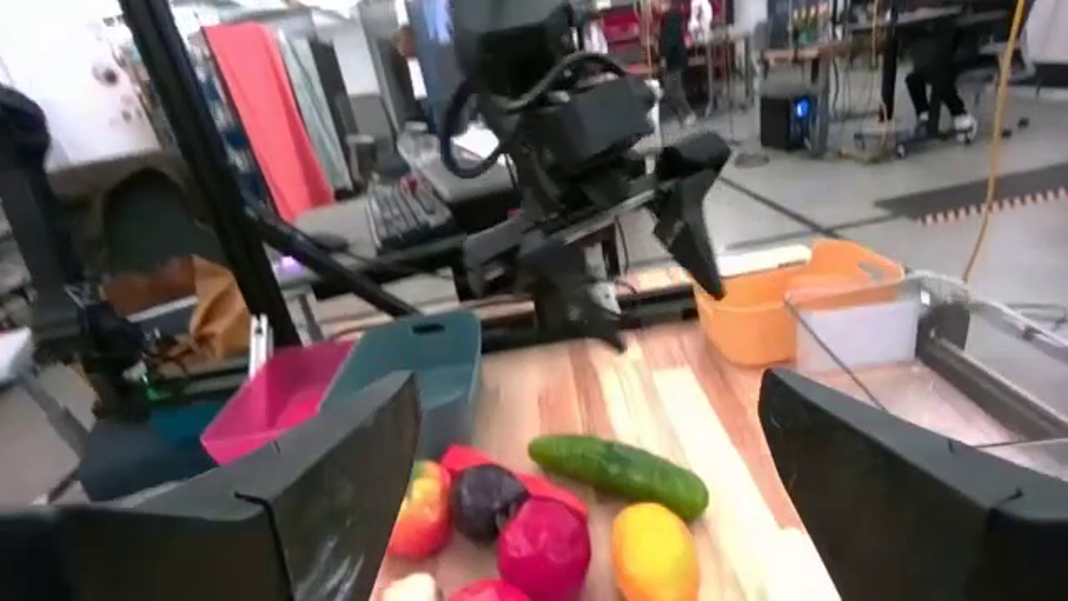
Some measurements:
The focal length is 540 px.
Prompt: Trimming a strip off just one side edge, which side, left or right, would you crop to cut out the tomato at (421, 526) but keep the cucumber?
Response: left

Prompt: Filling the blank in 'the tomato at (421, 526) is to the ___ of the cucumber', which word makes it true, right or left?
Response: left

